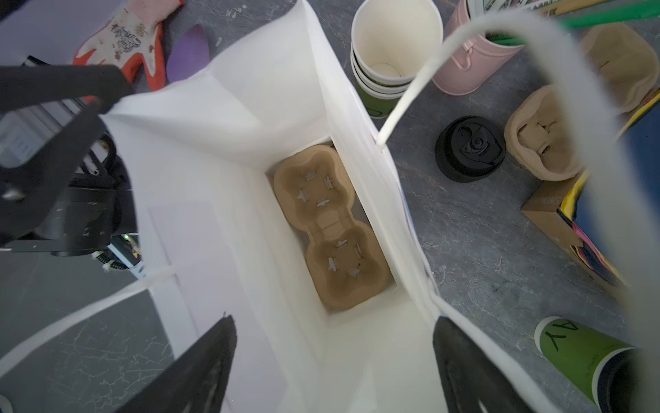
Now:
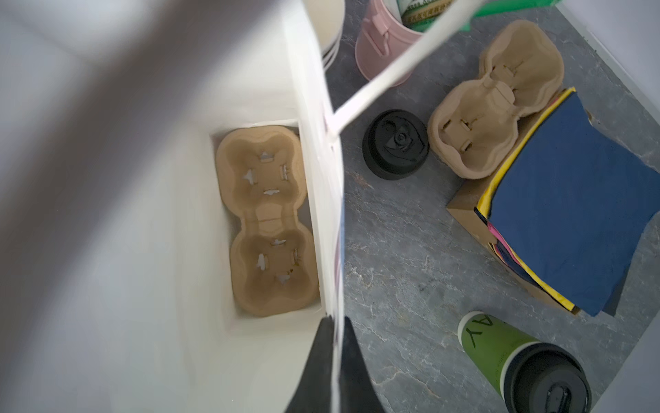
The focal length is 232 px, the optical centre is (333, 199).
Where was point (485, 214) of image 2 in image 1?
[569, 215]
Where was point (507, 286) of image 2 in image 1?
[591, 293]
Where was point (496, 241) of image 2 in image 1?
[582, 243]
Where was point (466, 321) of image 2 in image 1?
[544, 326]
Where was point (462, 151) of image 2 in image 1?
[540, 153]
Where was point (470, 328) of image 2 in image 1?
[550, 331]
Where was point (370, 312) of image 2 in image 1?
hidden
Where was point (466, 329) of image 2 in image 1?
[546, 333]
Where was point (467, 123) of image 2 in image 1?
[545, 126]
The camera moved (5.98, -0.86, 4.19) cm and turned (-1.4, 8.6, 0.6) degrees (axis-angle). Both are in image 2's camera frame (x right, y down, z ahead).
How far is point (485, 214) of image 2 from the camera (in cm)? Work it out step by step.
Same point in image 1: (569, 215)
Lens distortion: small
Corrected for the turn = (569, 215) rotated by (1.4, -8.6, -0.6) degrees = (507, 206)
Shift in x = 507 - 485 = 22 px
Pixels from centre = 507 - 333 = 174 px
Depth = (focal length * move right - pixels from centre * move ahead) / shift = (232 * 5.98 - 174 * 4.19) / 22 = (1387.36 - 729.06) / 22 = 658.3 / 22 = 29.9 cm
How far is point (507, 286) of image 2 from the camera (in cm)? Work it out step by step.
Same point in image 1: (591, 293)
Lens distortion: small
Corrected for the turn = (591, 293) rotated by (1.4, -8.6, -0.6) degrees = (523, 272)
Shift in x = 523 - 507 = 16 px
Pixels from centre = 523 - 333 = 190 px
Depth = (focal length * move right - pixels from centre * move ahead) / shift = (232 * 5.98 - 190 * 4.19) / 16 = (1387.36 - 796.1) / 16 = 591.26 / 16 = 37.0 cm
